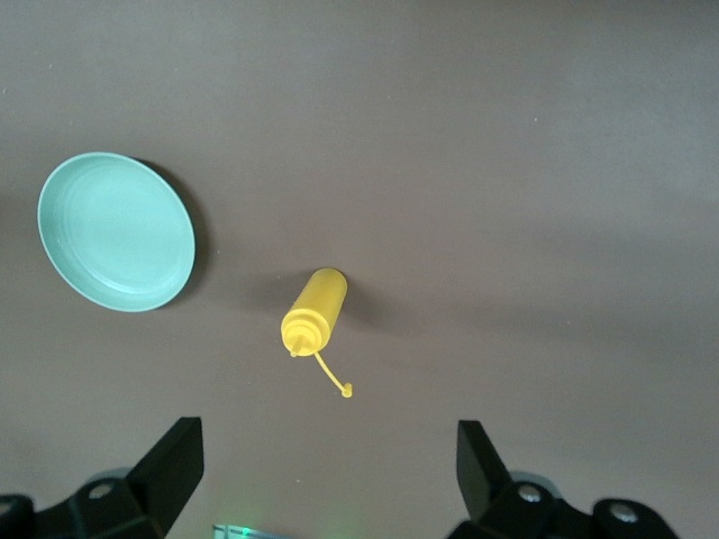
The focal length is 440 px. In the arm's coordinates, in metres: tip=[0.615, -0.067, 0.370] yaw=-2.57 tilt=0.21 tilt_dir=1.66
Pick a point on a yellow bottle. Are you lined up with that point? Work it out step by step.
Yellow bottle: pixel (308, 325)
Where the gripper would land: (380, 229)
Error right in the picture ≈ -0.060 m
Error up in the picture ≈ -0.062 m
Picture right, in the arm's axes = (cos(yaw), sin(yaw)) = (cos(-2.57), sin(-2.57)) = (-0.841, -0.541)
Picture up, in the arm's axes = (-sin(yaw), cos(yaw)) = (0.541, -0.841)
Move = error right * picture right + error up * picture up = -0.060 * (-0.841, -0.541) + (-0.062) * (0.541, -0.841) = (0.017, 0.085) m
Target = tip + move = (0.615, -0.067) + (0.017, 0.085) = (0.632, 0.018) m
Length of the move = sqrt(0.017^2 + 0.085^2) = 0.087 m
Lined up (within 0.02 m)? 0.087 >= 0.02, so no
